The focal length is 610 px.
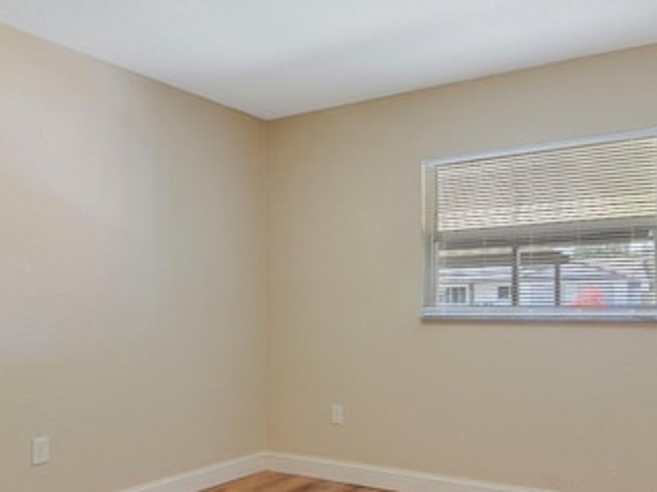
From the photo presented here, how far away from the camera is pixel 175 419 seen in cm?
365

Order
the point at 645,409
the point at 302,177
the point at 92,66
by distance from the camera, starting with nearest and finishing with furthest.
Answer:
the point at 645,409 < the point at 92,66 < the point at 302,177

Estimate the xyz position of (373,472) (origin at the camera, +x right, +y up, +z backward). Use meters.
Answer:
(0.28, -1.42, -3.69)

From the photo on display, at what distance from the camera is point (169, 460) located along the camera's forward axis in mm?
3586

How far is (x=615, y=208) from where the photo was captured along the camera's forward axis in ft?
9.98

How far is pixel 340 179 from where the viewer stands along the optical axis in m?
4.07

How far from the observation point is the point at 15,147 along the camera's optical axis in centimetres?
307

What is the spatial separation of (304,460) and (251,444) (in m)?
0.38

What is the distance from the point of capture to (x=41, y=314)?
309cm

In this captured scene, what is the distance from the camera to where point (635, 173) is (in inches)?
118

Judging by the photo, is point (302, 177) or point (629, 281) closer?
point (629, 281)

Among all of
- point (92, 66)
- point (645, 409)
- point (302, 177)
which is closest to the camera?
point (645, 409)

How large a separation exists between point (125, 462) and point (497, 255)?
2.36m

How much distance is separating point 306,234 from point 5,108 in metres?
1.84

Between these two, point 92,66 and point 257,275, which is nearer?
point 92,66

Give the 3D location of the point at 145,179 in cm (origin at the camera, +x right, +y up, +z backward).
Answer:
(-101, 35, -364)

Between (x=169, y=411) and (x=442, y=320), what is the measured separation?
66.4 inches

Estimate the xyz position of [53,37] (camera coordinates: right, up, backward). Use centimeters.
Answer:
(-129, 98, -321)

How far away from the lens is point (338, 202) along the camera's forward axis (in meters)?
4.07

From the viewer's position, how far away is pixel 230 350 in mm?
4051

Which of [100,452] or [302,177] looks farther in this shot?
[302,177]

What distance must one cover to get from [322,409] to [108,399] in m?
1.34

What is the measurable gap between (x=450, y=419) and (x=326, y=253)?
1.36 m
